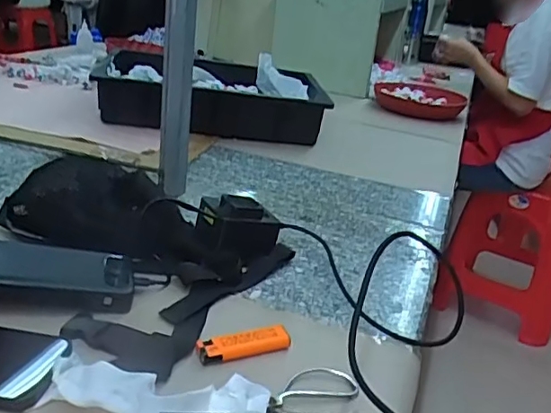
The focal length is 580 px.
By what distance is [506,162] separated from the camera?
1755 millimetres

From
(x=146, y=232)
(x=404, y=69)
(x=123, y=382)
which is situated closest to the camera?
(x=123, y=382)

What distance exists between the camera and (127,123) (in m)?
1.12

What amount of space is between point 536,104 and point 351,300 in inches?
55.46

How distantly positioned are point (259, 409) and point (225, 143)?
0.72 m

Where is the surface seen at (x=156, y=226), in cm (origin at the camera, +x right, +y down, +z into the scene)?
(-12.6, 2.2, 61.7)

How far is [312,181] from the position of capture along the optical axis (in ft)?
3.15

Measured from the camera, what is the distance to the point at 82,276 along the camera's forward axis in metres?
0.54

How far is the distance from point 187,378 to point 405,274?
0.32 metres

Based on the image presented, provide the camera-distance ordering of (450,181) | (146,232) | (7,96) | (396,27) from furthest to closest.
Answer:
(396,27) → (450,181) → (7,96) → (146,232)

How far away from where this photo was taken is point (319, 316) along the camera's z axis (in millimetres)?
582

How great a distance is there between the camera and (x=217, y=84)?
49.67 inches

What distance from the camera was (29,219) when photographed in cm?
67.0

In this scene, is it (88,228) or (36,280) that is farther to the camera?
(88,228)

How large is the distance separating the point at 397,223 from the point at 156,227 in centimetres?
38.9

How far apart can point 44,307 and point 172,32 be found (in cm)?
36.2

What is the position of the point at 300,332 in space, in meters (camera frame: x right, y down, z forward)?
(0.024, 0.120, 0.552)

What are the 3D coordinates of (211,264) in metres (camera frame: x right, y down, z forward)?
(-0.068, 0.062, 0.615)

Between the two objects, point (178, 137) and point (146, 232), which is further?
point (178, 137)

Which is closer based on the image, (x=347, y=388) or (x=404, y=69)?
(x=347, y=388)

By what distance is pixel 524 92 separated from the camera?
175.3 centimetres

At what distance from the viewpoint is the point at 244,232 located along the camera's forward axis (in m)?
0.65

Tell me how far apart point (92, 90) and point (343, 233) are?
2.609 feet
